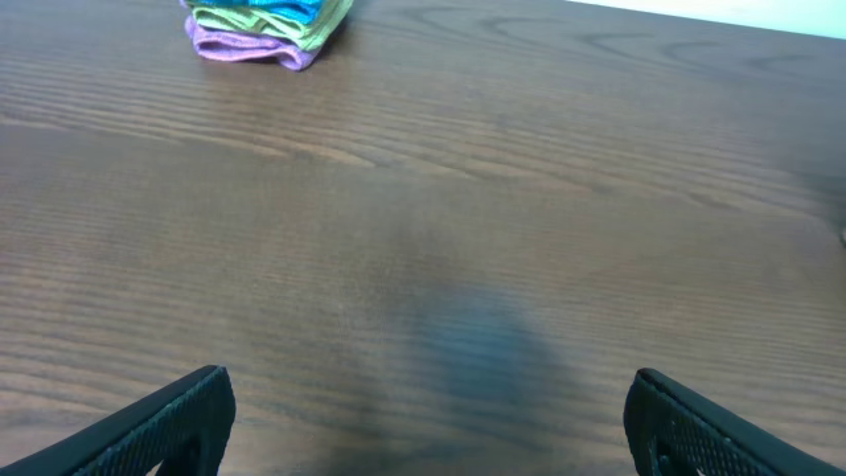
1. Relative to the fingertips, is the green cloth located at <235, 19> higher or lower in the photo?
The green cloth located at <235, 19> is higher in the photo.
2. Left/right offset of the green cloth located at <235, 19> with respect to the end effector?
The lateral move that lines the hand up with the green cloth located at <235, 19> is 15.3 cm to the left.
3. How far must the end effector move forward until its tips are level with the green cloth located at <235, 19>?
Counting only the direction the gripper points, the green cloth located at <235, 19> is ahead of the jaw tips by 31.2 cm.
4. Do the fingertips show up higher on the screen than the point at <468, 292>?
No.
